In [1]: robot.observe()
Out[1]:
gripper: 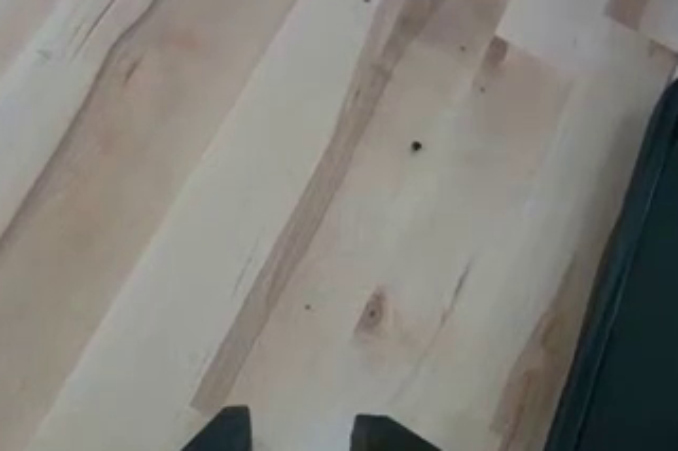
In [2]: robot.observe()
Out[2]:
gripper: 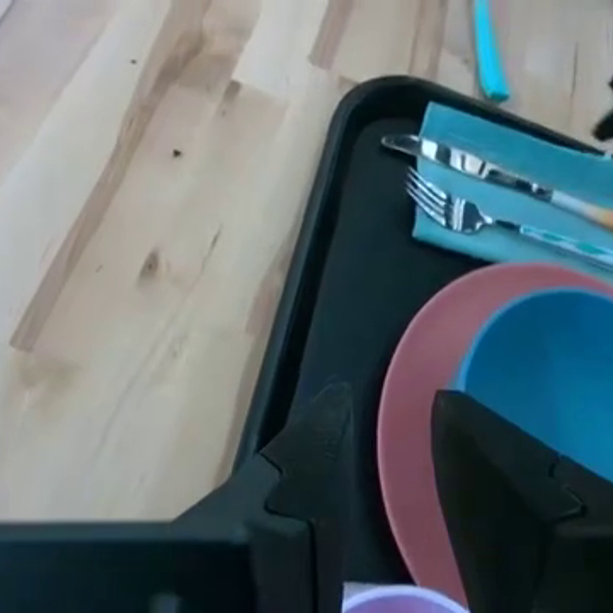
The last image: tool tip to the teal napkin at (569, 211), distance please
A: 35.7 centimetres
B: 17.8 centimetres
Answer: A
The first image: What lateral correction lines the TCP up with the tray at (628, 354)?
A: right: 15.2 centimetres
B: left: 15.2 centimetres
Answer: A
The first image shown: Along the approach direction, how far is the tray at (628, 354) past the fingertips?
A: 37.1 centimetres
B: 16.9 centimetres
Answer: B
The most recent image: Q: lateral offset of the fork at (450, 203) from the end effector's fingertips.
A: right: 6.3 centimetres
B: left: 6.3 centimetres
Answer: A
